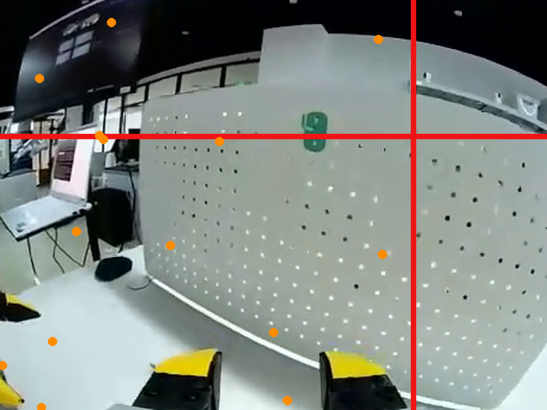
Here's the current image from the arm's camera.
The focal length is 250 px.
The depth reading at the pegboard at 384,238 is 0.247 m.
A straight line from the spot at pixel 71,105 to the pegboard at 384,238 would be 0.804 m long.
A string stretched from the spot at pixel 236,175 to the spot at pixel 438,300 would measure 0.290 m.
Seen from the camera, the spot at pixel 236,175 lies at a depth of 0.328 m.
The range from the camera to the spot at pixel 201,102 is 0.340 m.
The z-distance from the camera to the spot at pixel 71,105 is 0.508 m.
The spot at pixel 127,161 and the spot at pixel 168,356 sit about 3.004 m from each other.
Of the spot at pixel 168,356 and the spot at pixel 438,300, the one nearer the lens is the spot at pixel 438,300.
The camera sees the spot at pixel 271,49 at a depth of 2.711 m.
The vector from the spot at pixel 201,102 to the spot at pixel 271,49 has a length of 2.969 m.
